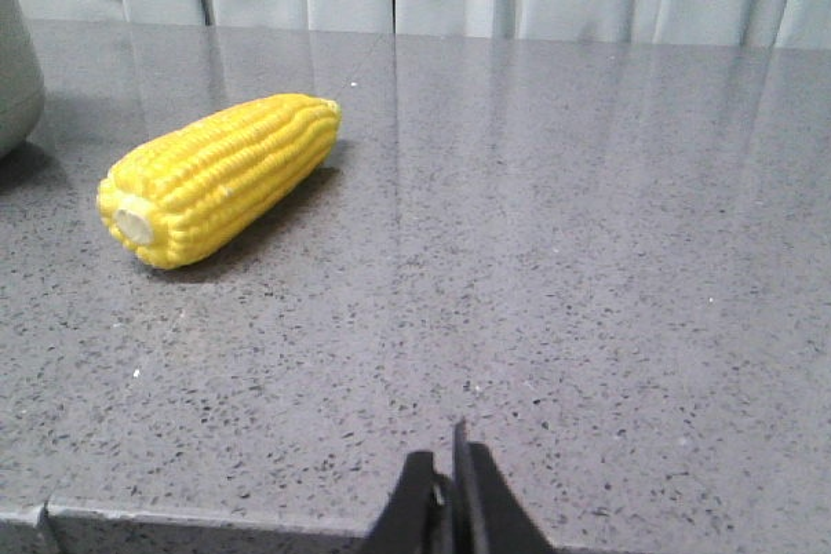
The left/right gap between the gripper fingers and the corn @ (188, 189) measures 10cm to the left.
Seen from the hand camera, aiming at the corn @ (188, 189) calls for a shift up.
Only counting the approach direction, the corn @ (188, 189) is forward of the fingertip plane by 17cm.
